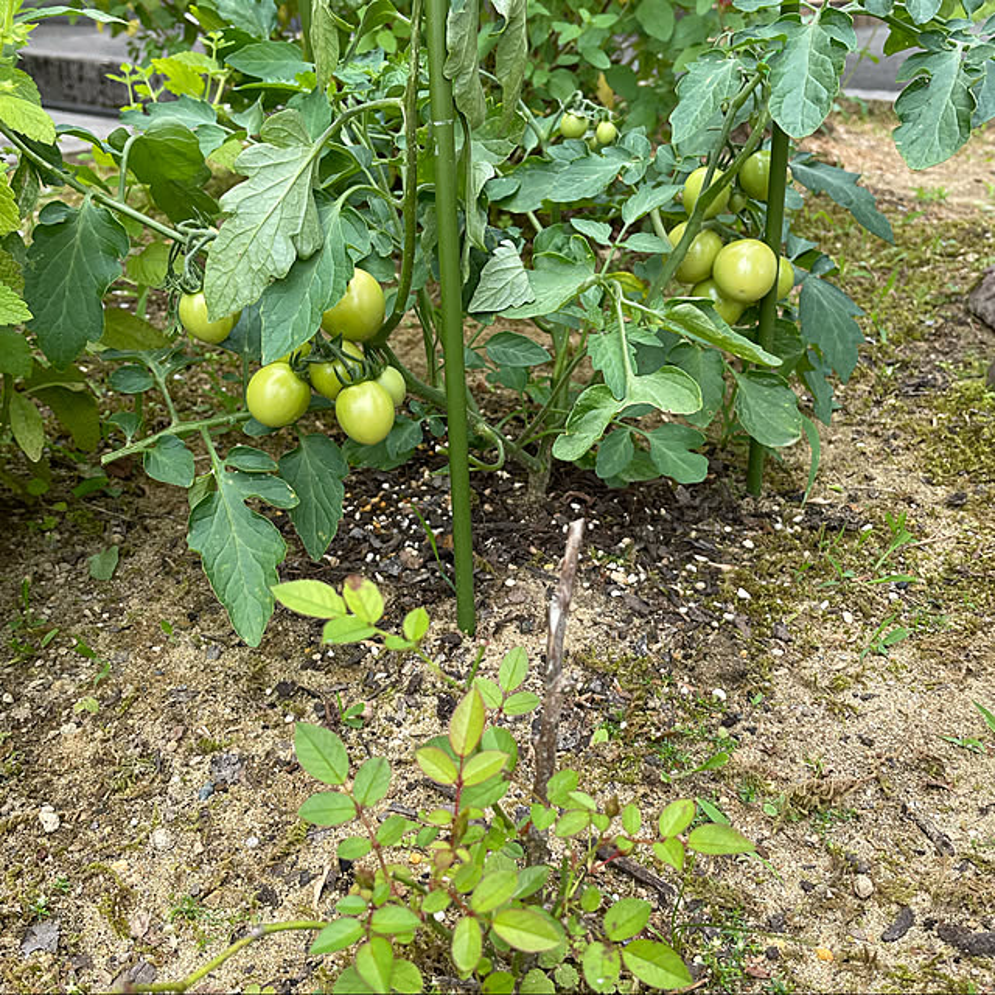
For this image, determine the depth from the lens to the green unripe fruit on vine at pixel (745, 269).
107.2 centimeters
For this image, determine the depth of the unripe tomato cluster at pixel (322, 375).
100.9 centimeters
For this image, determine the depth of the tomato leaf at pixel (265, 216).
92.7 centimeters
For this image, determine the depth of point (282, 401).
99.7 centimeters
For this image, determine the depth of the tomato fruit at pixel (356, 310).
97.8 centimeters
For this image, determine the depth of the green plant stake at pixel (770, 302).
113.0 centimeters
